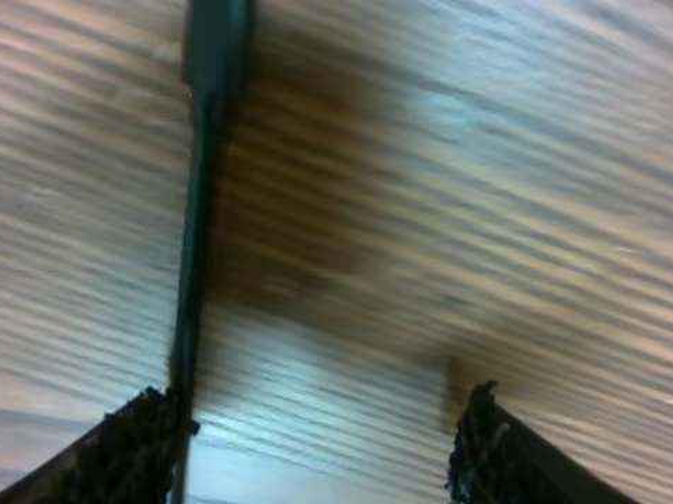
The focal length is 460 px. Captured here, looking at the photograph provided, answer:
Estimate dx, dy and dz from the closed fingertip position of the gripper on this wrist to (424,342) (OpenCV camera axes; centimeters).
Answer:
(2.2, -1.5, 0.4)

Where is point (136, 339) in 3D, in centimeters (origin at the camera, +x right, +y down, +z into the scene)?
(-4.4, 1.9, 9.8)

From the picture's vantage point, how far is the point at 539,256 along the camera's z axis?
0.093m

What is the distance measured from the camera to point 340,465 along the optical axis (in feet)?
0.354

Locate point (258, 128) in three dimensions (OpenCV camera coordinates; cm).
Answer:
(-1.5, -2.4, 8.6)

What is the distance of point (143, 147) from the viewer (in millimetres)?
87

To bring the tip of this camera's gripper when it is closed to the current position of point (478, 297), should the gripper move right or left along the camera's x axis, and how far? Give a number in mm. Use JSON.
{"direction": "right", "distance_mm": 33}

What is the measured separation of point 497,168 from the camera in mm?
88

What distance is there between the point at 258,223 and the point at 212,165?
0.047ft

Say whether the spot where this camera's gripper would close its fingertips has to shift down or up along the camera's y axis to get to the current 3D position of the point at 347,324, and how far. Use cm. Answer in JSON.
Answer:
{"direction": "up", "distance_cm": 1.9}

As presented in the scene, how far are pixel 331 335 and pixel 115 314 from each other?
0.047m

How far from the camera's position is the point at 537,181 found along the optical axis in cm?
8.9

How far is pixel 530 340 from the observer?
9.9cm

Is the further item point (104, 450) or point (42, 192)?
point (42, 192)

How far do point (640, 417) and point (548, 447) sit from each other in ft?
0.167

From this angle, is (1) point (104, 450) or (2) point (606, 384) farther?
(2) point (606, 384)

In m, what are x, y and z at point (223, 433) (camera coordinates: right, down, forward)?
(-0.026, 0.042, 0.105)

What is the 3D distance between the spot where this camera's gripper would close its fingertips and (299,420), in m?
0.012

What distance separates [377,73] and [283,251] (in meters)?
0.039

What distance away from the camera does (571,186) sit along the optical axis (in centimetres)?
8.9

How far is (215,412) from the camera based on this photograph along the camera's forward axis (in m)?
0.104

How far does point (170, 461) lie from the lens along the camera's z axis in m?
0.088

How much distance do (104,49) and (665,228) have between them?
0.114 m

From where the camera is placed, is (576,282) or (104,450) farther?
(576,282)
